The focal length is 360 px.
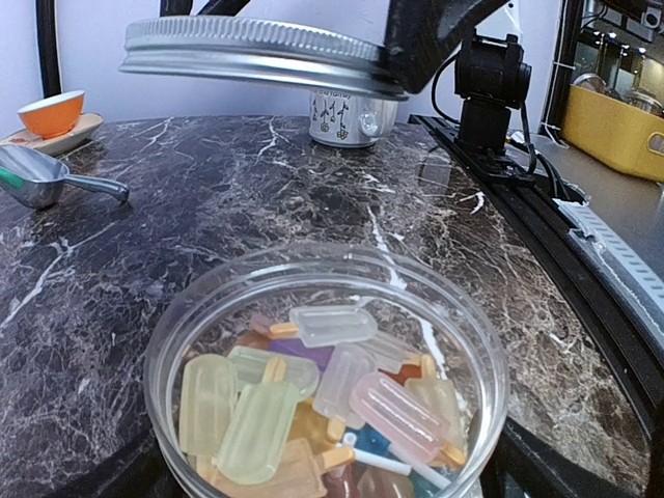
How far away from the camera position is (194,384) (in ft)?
0.270

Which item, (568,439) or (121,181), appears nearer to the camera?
(568,439)

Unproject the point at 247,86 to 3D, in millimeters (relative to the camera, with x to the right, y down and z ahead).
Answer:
(-135, -290, 578)

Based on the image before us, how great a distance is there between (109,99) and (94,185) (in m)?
0.477

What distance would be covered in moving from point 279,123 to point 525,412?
462 mm

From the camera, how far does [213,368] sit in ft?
0.284

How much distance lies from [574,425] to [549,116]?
0.660 m

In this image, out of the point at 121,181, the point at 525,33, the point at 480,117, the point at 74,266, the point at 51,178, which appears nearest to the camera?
the point at 74,266

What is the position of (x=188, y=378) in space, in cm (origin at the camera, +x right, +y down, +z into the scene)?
(-3.5, 3.3, 8.3)

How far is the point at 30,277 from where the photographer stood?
17.7 cm

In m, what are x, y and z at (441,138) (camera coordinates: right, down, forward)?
(0.165, -0.156, 0.464)

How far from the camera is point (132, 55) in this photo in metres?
0.062

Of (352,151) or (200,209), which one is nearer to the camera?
(200,209)

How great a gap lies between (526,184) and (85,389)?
408 millimetres

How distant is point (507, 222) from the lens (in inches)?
10.59

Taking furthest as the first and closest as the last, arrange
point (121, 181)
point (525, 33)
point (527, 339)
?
1. point (525, 33)
2. point (121, 181)
3. point (527, 339)

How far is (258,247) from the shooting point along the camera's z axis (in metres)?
0.220

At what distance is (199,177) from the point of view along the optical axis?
310 mm

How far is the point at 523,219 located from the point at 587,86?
509 millimetres

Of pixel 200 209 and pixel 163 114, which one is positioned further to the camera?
pixel 163 114

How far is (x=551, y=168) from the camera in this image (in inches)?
14.74

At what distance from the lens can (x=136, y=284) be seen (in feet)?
0.598
